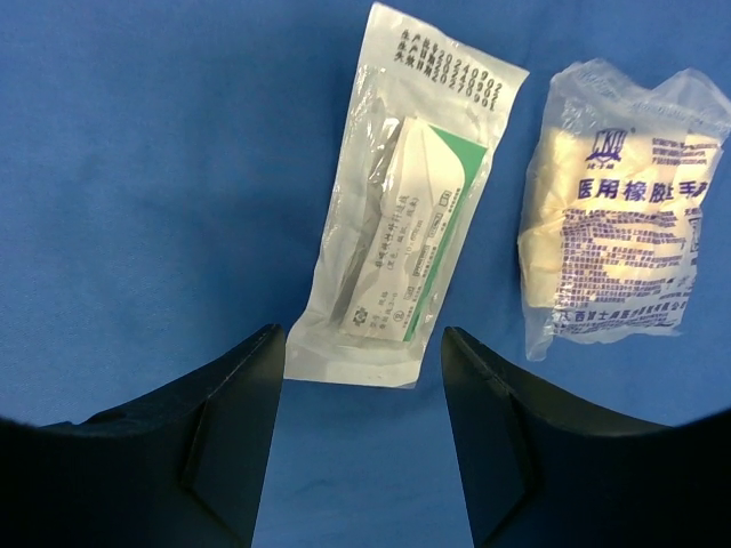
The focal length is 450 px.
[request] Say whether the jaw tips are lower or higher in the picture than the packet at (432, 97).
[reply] Lower
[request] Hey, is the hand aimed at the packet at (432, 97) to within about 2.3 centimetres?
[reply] No
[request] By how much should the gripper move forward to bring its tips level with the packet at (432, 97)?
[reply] 6.1 centimetres
